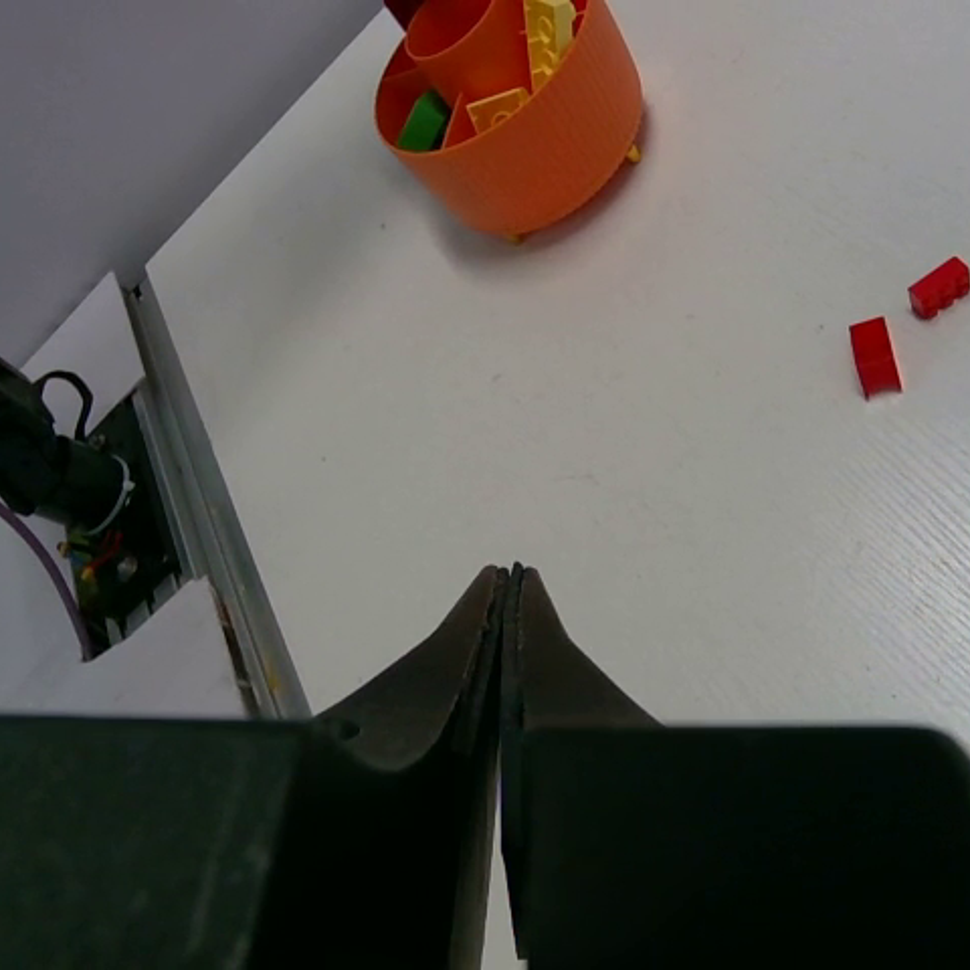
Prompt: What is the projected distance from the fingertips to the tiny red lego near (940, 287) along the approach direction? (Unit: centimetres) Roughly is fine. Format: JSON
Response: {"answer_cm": 21}

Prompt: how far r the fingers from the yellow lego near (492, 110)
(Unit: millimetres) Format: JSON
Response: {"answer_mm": 370}

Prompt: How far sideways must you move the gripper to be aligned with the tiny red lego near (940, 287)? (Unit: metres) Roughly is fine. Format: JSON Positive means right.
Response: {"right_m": 0.18}

